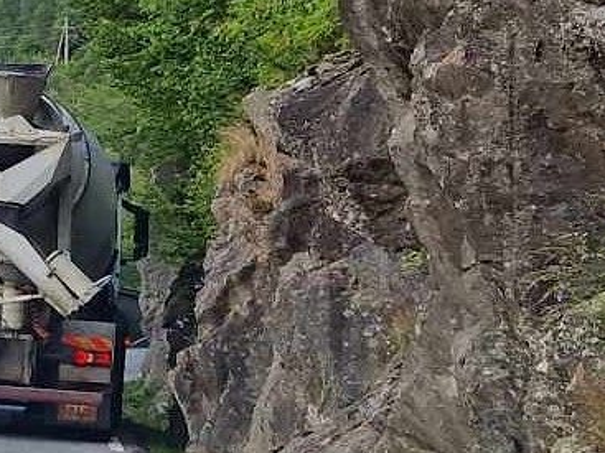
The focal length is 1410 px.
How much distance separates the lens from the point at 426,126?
8.27m

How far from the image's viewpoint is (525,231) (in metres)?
7.49

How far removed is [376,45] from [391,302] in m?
2.71

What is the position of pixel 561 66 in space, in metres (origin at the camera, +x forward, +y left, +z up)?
(7.46, -1.33, 0.83)

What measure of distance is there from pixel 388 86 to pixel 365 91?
8.12 ft

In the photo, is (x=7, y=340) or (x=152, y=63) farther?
(x=152, y=63)

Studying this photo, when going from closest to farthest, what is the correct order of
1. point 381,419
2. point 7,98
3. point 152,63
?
point 381,419 → point 7,98 → point 152,63

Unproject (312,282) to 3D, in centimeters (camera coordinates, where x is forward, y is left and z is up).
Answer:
(1310, -8, -51)

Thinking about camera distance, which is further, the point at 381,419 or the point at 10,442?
the point at 10,442

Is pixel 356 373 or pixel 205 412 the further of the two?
pixel 205 412

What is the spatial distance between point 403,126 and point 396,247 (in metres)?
3.09

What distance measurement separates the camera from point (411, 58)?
8.87 m

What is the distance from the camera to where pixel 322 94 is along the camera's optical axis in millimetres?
13832

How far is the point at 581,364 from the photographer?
6704 millimetres

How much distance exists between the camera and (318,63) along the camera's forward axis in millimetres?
15462

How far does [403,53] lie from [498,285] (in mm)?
2358

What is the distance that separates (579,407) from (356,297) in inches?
229

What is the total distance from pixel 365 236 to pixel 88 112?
29517 millimetres

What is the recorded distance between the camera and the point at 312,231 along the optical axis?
14.4m

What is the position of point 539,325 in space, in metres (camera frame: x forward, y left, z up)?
(7.14, -1.16, -0.48)

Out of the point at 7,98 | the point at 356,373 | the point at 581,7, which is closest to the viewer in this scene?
the point at 581,7

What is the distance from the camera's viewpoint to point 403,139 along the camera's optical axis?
8.78 m

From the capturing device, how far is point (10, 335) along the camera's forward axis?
1653 cm
